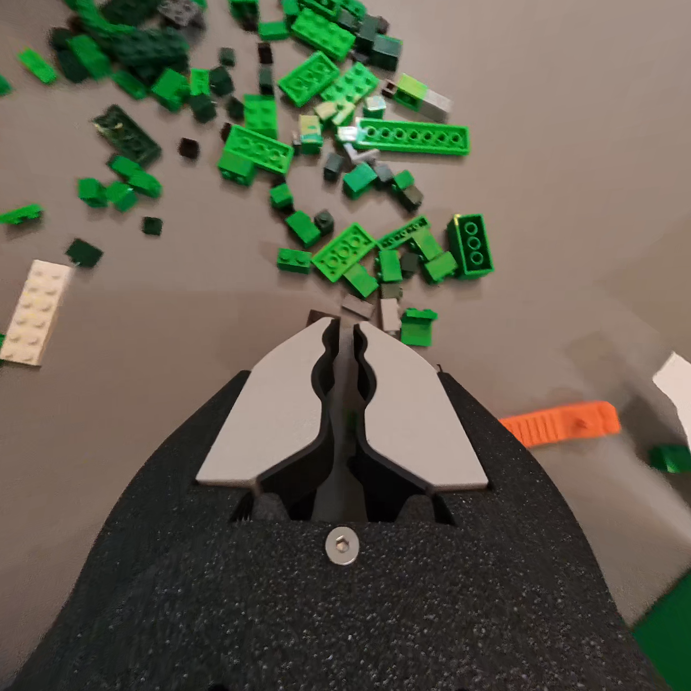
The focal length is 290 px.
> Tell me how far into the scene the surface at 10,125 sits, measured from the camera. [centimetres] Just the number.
14.7
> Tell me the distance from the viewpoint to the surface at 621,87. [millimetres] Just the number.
184
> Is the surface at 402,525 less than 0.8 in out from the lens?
nope
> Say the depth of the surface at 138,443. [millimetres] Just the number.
135
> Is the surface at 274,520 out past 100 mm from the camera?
nope
